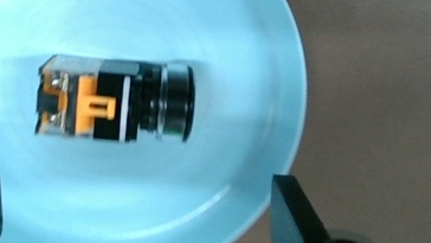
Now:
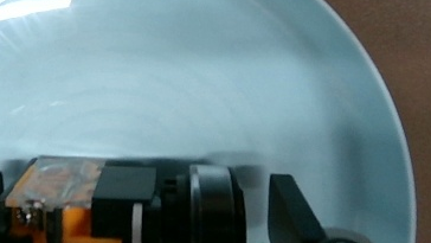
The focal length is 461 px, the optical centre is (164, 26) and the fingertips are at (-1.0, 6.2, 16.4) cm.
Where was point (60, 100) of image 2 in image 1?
[76, 16]
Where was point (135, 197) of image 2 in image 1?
[126, 72]
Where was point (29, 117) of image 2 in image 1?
[53, 26]
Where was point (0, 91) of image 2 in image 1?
[33, 7]
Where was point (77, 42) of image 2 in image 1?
out of view
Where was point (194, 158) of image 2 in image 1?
[165, 61]
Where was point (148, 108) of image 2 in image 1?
[137, 26]
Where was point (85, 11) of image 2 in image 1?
out of view
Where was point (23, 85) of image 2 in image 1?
[50, 4]
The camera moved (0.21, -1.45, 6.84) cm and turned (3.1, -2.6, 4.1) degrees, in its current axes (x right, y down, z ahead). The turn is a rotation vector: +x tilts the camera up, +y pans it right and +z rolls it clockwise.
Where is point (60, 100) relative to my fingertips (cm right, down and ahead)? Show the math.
Match in image 1: (76, 16)
Lens distortion: small
Corrected for the turn = (76, 16) rotated by (-3.1, 2.6, -4.1) degrees = (98, 46)
Shift in y = 46 - 100 = -54 px
Pixels from centre = 46 - 26 = 20 px
Depth = (focal length · move down - pixels from centre · move ahead) / shift = (461 · (-1.45) - 20 · 6.84) / (-54) = (-668.45 - 136.8) / (-54) = -805.25 / (-54) = 14.9 cm
Right of the camera = (x - centre x) · depth / focal length = (60 - 164) · 14.9 / 461 = -3.4 cm
Down from the camera = (y - centre y) · depth / focal length = (100 - 26) · 14.9 / 461 = 2.4 cm
From the fingertips = (right, down, depth) - fingertips = (-3.4, 2.4, 14.9) - (-1.0, 6.2, 16.4) = (-2.4, -3.8, -1.5) cm
Between the fingers? no
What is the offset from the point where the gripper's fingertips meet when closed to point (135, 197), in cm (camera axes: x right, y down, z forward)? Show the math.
Match in image 1: (126, 72)
Lens distortion: small
Corrected for the turn = (126, 72) rotated by (-3.1, 2.6, -4.1) degrees = (151, 99)
Shift in y = 99 - 197 = -98 px
Pixels from centre = 99 - 26 = 73 px
Depth = (focal length · move down - pixels from centre · move ahead) / shift = (461 · (-1.45) - 73 · 6.84) / (-98) = (-668.45 - 499.32) / (-98) = -1167.77 / (-98) = 11.9 cm
Right of the camera = (x - centre x) · depth / focal length = (135 - 164) · 11.9 / 461 = -0.7 cm
Down from the camera = (y - centre y) · depth / focal length = (197 - 26) · 11.9 / 461 = 4.4 cm
From the fingertips = (right, down, depth) - fingertips = (-0.7, 4.4, 11.9) - (-1.0, 6.2, 16.4) = (0.3, -1.8, -4.5) cm
Between the fingers? no
